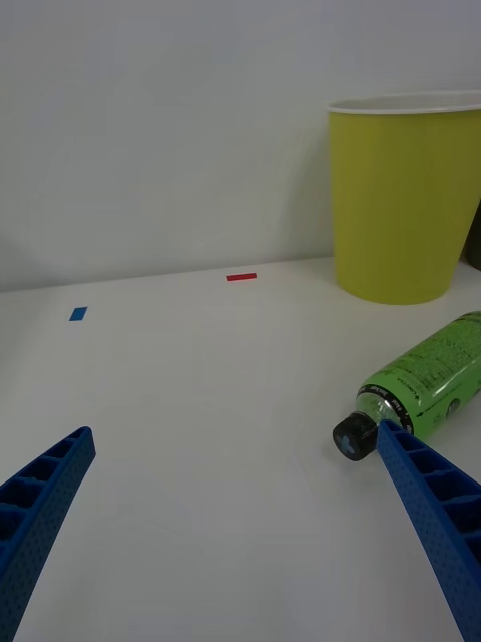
<question>Depth-wise, how much farther is the spot at <22, 255> than the spot at <349, 539>? Reply in plain English.</question>
<answer>359 millimetres more distance.</answer>
<question>I need to know: is the spot at <211, 586> nearer the camera than the spot at <132, 254> is?</question>
<answer>Yes</answer>
<question>How far into the scene is the spot at <161, 561>, counting from the camera? Reply in plain English.</question>
<answer>261 millimetres, roughly.</answer>
<question>Tell me the distance from the camera to the spot at <133, 388>. Reply in plain English.</question>
<answer>About 415 millimetres.</answer>
<question>how far away is the spot at <330, 296> from the camera in this shot
Reply in plain English.</question>
<answer>547 millimetres.</answer>
<question>Please give distance of the spot at <132, 254> from the spot at <133, 388>. Reply in plain English.</question>
<answer>About 292 millimetres.</answer>
<question>If you measured straight from the spot at <22, 255> to the spot at <161, 561> with a ruler, what would you get? Reply in plain English.</question>
<answer>Around 536 millimetres.</answer>
